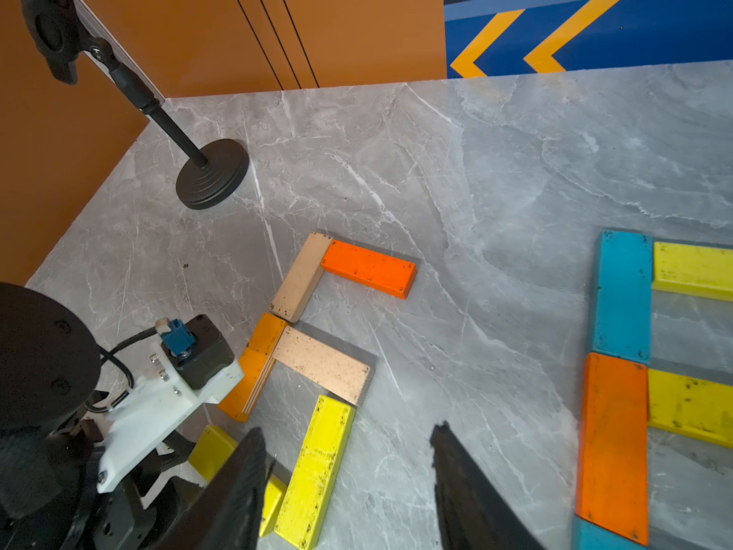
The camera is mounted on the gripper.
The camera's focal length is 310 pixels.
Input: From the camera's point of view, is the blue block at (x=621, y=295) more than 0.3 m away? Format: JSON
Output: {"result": false}
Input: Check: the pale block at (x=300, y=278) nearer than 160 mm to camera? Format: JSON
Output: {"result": false}
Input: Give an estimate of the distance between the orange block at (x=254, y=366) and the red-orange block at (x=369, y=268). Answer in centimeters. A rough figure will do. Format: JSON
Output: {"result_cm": 13}
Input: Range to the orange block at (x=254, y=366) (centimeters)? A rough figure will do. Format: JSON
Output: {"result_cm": 27}
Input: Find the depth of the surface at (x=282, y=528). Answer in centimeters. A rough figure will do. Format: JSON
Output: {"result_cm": 21}
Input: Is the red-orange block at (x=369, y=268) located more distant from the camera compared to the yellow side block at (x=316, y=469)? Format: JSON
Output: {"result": true}
